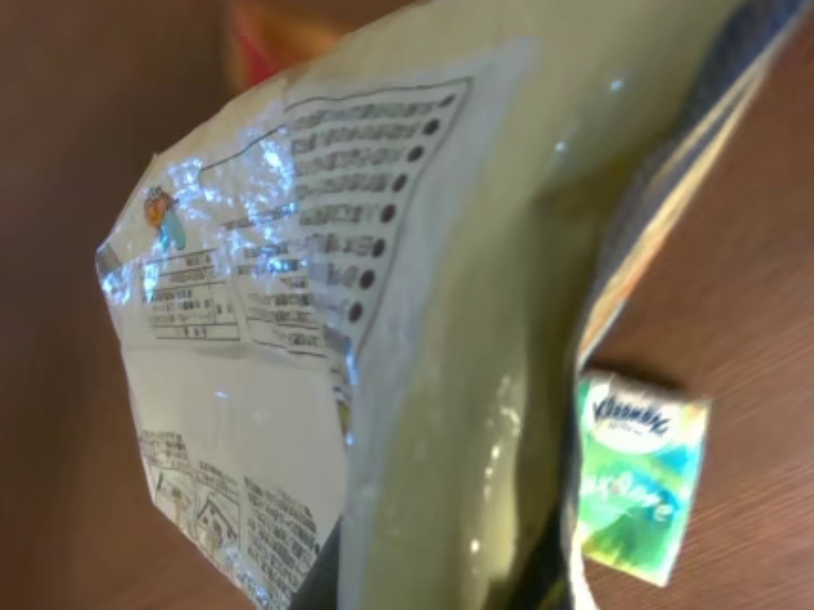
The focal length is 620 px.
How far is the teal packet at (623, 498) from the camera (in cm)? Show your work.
Physical size ≈ 8.0 cm
Opposite edges: (610, 565), (646, 385)
Apparent size = sqrt((646 - 610)^2 + (565 - 385)^2) = 184 px
Depth = focal length * physical size / apparent size = 620 * 8.0 / 184 = 27.0 cm
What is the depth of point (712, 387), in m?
0.26
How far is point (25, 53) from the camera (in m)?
0.39
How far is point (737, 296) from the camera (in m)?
0.25
